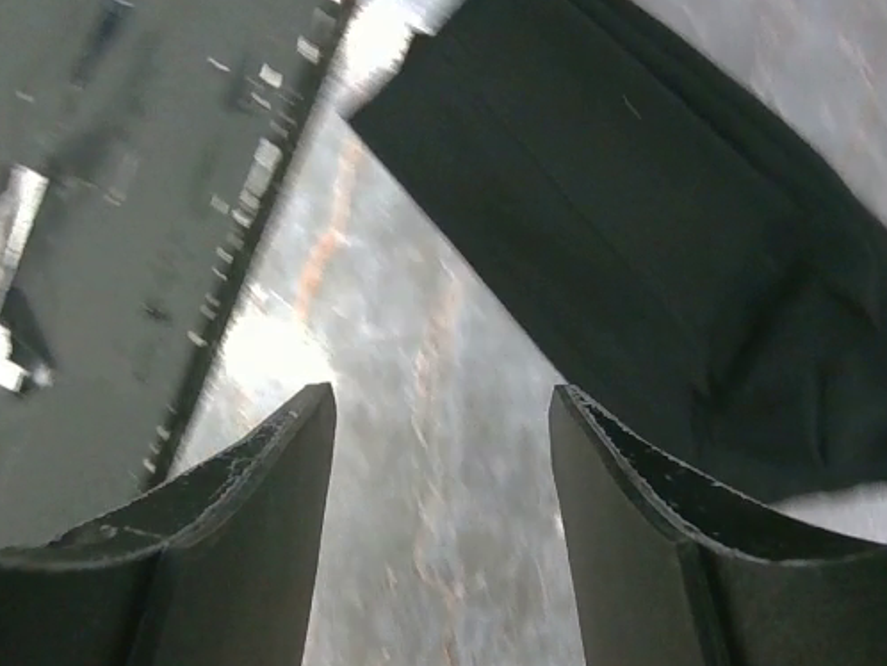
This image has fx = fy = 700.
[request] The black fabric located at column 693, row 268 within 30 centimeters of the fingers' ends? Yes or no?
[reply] yes
